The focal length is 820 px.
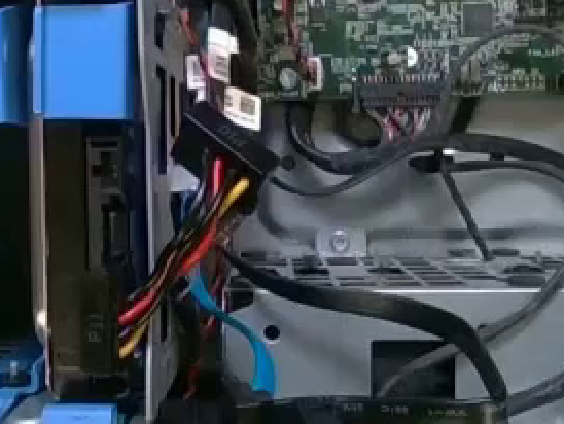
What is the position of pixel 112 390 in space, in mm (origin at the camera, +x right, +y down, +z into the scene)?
(-40, 42, 191)

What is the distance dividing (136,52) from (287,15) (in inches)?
5.48

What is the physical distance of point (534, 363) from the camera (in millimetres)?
245

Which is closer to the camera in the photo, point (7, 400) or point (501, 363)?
point (7, 400)

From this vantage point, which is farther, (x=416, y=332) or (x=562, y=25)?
(x=562, y=25)

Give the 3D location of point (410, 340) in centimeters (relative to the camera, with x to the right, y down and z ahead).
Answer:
(3.7, 3.7, 24.5)

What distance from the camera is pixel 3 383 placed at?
212 mm

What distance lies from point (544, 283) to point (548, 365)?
0.080ft

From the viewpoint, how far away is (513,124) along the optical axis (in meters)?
0.333

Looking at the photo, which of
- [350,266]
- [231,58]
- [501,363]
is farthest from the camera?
[350,266]

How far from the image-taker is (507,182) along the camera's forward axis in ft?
1.098

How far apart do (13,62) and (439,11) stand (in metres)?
0.185

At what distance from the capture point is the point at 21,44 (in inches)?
7.49

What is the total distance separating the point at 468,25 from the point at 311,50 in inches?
2.35

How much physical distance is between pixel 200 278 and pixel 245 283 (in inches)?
1.02

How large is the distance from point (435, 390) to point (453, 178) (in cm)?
11.3

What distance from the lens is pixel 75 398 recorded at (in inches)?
7.37

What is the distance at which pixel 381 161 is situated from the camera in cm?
31.3

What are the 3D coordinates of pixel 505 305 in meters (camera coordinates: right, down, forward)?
(0.064, 0.027, 0.245)

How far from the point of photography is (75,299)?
189 millimetres

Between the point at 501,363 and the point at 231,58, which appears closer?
the point at 501,363

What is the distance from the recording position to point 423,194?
1.088ft

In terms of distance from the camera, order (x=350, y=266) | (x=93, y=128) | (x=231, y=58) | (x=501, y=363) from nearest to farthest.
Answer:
1. (x=93, y=128)
2. (x=501, y=363)
3. (x=231, y=58)
4. (x=350, y=266)
